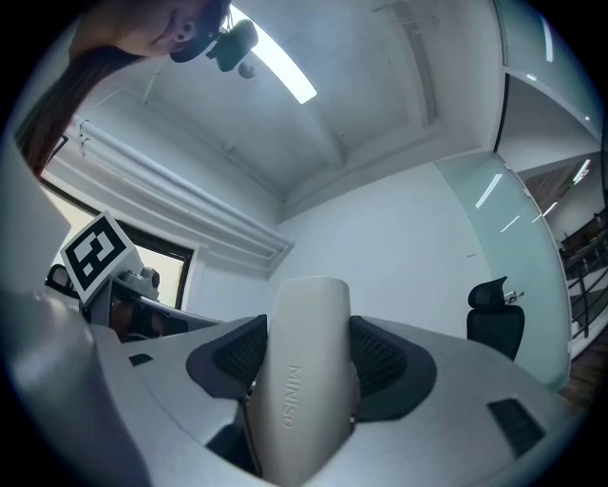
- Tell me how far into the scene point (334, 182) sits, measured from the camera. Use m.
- 2.46 meters
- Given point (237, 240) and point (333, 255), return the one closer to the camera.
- point (333, 255)
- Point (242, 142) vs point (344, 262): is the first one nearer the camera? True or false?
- false
